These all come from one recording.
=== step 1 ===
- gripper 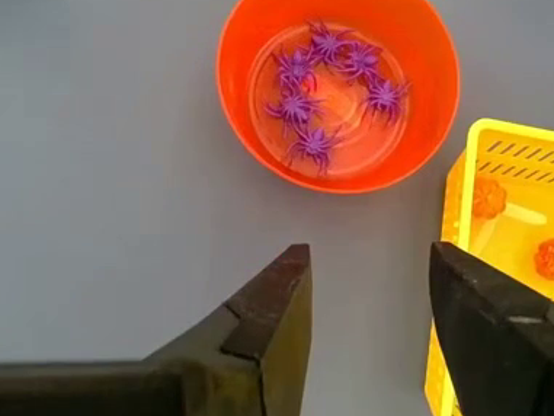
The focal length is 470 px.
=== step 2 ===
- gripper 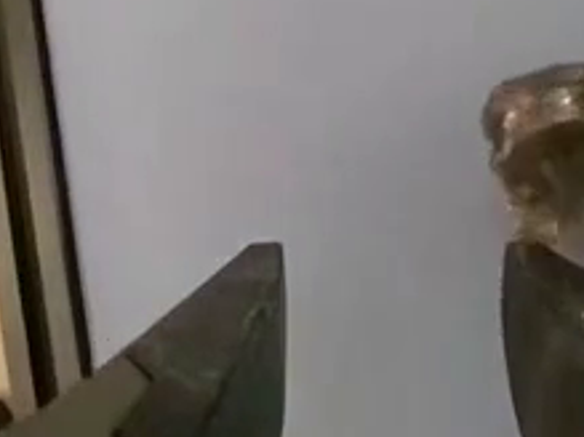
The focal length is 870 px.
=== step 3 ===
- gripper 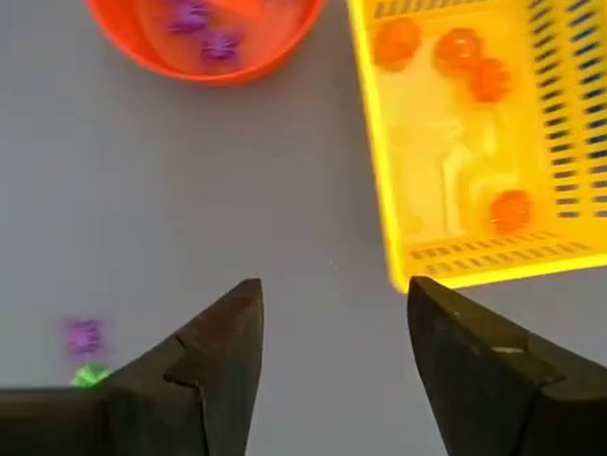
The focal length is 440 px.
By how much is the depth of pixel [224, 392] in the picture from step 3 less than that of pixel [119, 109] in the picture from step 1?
19.1 centimeters
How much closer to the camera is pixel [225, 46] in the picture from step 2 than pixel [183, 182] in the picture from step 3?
10.4 centimeters
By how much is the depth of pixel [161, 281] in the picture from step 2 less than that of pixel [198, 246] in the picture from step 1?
9.8 centimeters
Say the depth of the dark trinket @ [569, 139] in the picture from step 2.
9.9 centimeters
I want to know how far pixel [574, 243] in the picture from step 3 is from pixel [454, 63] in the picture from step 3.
10.9 centimeters
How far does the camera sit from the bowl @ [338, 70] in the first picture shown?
26.1 centimeters
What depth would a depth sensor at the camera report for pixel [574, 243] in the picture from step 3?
21.2 centimeters
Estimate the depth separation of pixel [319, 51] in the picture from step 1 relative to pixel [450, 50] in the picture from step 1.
3.5 centimeters
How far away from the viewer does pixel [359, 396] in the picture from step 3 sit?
24.6 centimeters
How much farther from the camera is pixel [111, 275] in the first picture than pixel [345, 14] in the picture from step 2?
11.9 centimeters
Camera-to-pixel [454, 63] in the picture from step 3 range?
23.8 centimeters
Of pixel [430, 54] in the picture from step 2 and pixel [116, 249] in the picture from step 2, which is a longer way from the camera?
pixel [116, 249] in the picture from step 2
